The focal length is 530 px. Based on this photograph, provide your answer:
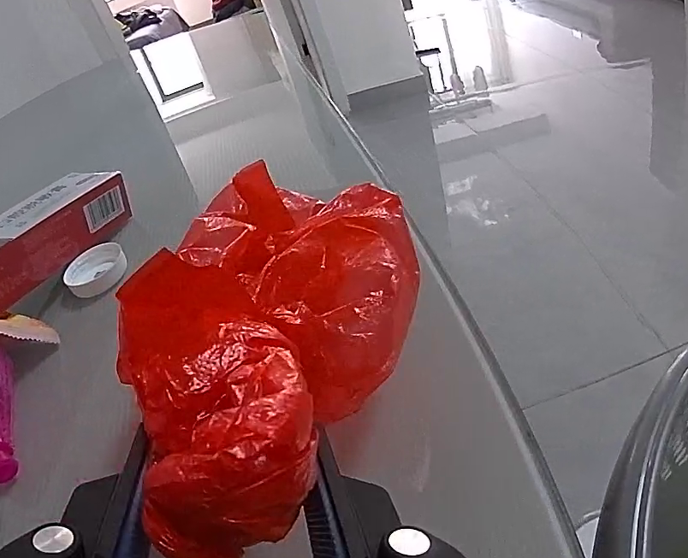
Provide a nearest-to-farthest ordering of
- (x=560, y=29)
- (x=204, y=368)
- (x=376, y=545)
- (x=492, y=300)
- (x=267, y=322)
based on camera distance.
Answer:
(x=376, y=545)
(x=204, y=368)
(x=267, y=322)
(x=492, y=300)
(x=560, y=29)

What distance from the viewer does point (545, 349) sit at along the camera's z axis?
3.649ft

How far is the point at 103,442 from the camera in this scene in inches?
7.78

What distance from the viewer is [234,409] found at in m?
0.094

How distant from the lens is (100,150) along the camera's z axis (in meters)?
0.502

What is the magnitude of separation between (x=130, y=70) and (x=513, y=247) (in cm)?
104.1

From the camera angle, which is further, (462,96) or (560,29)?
(560,29)

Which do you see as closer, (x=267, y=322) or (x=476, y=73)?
(x=267, y=322)

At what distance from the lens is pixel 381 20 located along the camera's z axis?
2115 mm

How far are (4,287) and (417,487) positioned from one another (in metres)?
0.239

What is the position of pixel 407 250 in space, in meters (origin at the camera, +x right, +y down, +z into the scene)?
(0.019, -0.008, 0.155)

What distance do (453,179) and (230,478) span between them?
1.702 meters

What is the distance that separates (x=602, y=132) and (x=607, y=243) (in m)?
0.673

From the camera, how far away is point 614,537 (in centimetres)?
14.6

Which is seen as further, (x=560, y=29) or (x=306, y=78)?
(x=560, y=29)

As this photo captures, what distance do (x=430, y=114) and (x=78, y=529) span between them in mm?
2215

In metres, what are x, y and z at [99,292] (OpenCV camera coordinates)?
(-0.142, 0.007, 0.285)

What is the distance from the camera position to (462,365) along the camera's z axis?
0.635 ft

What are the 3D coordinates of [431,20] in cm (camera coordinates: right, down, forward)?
(68.1, -177.6, 330.8)

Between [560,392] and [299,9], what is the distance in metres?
1.845

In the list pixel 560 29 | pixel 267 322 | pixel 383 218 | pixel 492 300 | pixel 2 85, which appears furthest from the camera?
pixel 560 29

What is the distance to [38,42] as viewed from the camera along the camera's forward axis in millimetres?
1733

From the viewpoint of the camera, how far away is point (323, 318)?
0.130 m
